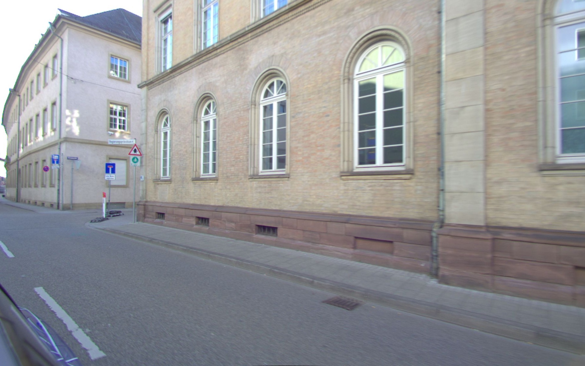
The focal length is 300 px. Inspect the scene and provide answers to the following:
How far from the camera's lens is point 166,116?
12607 millimetres

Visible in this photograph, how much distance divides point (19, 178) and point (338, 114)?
4434cm

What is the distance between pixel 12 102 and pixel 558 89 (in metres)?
55.1

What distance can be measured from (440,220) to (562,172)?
1752 millimetres

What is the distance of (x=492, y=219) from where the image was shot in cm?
452

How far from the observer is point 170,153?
461 inches

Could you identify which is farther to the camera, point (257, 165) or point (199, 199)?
point (199, 199)

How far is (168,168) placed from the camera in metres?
12.3

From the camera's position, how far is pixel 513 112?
441cm

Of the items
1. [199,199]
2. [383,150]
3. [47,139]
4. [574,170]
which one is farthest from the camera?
[47,139]

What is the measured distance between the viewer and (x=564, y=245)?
13.0 ft

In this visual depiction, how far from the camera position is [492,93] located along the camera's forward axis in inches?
179

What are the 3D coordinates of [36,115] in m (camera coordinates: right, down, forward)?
(-23.21, -5.98, 28.01)

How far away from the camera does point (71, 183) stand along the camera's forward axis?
21.5 metres

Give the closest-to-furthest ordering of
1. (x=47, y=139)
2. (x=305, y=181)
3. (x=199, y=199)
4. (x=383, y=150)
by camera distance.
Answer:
(x=383, y=150), (x=305, y=181), (x=199, y=199), (x=47, y=139)

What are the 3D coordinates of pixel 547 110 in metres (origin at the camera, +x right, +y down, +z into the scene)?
(3.55, -0.95, 4.16)

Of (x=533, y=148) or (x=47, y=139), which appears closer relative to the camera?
(x=533, y=148)

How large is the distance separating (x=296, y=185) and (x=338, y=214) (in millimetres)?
1382

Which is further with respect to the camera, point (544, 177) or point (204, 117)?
point (204, 117)

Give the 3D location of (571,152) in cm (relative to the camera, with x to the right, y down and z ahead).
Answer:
(389, -39, 417)

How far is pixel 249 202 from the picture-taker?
858 cm

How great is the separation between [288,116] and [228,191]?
306cm

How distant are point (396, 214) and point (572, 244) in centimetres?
247
